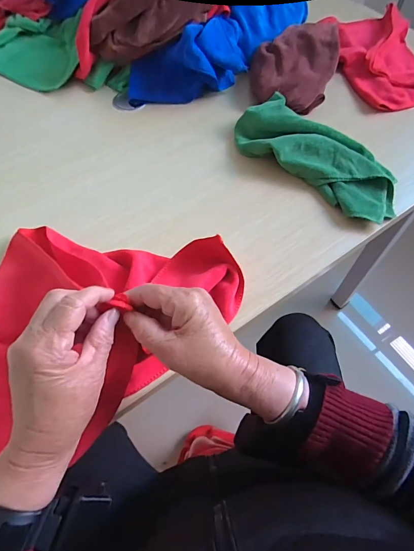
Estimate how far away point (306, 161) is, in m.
0.517
